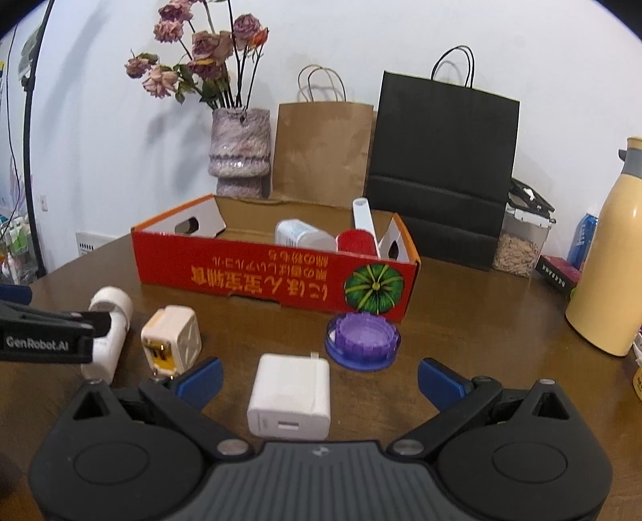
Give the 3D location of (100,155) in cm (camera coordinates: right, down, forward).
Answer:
(-79.1, -47.9, 75.9)

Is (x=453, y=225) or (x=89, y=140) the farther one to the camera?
(x=89, y=140)

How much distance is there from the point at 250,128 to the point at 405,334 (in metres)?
0.478

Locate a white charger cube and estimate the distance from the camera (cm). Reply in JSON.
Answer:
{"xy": [290, 396], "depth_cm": 17.3}

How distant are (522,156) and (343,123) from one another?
1.267 feet

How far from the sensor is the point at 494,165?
0.417m

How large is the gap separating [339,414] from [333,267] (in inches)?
5.56

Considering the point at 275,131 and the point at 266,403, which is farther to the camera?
the point at 275,131

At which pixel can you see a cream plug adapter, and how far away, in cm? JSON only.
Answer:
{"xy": [171, 340], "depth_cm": 19.0}

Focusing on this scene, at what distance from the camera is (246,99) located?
1.898ft

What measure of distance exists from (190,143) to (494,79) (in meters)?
0.750

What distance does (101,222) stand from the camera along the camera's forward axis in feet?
2.896

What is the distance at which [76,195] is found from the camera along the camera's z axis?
2.859ft

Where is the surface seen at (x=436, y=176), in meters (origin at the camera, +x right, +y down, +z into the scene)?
(0.196, -0.194, 0.460)

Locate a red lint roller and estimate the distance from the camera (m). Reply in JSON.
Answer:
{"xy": [359, 240], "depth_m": 0.371}

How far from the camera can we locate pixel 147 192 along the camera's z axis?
770 millimetres

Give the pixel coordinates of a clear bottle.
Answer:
[303, 238]

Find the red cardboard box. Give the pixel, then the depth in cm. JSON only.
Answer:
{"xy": [277, 280], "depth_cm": 30.2}

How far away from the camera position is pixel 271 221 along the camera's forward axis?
50.8 cm

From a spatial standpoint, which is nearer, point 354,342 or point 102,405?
point 102,405

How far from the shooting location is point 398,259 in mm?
353

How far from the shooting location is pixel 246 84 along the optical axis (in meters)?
0.564
